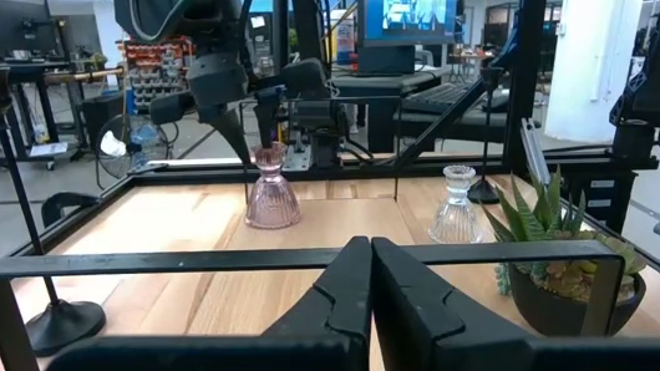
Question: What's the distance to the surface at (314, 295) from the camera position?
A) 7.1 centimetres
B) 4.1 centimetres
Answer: A) 7.1 centimetres

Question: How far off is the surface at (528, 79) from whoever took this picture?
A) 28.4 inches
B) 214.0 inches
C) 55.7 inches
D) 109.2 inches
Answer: A) 28.4 inches

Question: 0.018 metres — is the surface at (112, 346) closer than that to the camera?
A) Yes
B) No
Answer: B) No

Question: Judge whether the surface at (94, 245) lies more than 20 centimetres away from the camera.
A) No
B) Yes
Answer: B) Yes

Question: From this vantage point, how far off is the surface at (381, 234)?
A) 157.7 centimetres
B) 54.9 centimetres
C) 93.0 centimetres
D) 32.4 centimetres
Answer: B) 54.9 centimetres

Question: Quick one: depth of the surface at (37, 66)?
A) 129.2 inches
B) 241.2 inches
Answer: A) 129.2 inches

